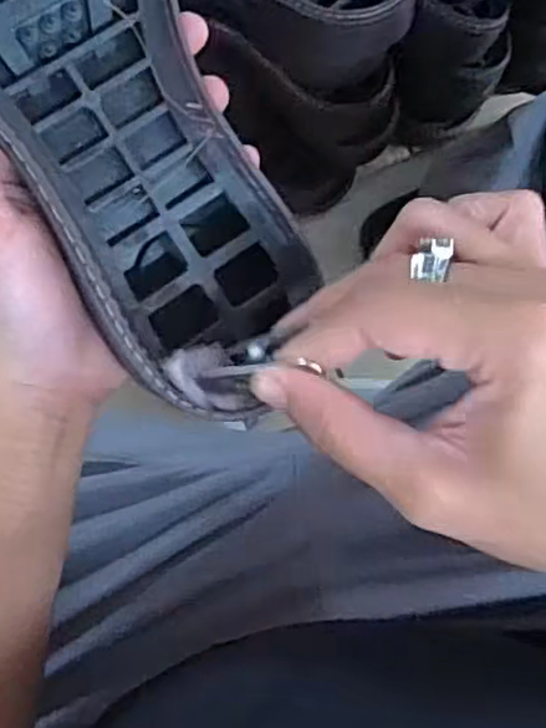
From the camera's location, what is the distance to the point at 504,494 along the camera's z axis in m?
0.211

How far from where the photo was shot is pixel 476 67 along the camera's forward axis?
22.70 inches

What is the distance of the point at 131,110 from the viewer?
272 millimetres

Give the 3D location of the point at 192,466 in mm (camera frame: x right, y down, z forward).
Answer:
(-38, 47, 365)

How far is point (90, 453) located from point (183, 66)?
178 mm

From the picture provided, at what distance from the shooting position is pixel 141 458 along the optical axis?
363 millimetres

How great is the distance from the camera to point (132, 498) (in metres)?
0.359

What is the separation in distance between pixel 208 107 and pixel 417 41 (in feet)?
1.087

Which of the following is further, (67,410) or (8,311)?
(67,410)

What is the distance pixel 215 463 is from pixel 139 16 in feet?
0.638

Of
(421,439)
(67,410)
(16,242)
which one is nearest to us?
(421,439)

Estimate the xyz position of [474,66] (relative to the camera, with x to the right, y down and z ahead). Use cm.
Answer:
(13.8, -20.8, 57.4)

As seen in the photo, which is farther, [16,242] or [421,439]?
[16,242]

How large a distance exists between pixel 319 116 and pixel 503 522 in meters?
0.416

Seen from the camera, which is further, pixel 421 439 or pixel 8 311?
pixel 8 311

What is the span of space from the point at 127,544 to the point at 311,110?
35.0cm

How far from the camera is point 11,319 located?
0.257 metres

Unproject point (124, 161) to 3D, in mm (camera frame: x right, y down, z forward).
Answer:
(-51, -70, 266)

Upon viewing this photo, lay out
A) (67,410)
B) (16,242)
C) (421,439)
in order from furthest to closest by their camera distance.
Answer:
(67,410) > (16,242) > (421,439)

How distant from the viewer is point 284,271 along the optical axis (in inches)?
11.20

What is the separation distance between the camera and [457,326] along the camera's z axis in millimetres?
206

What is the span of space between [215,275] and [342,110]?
0.333 m

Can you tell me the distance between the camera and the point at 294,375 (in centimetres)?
23.3
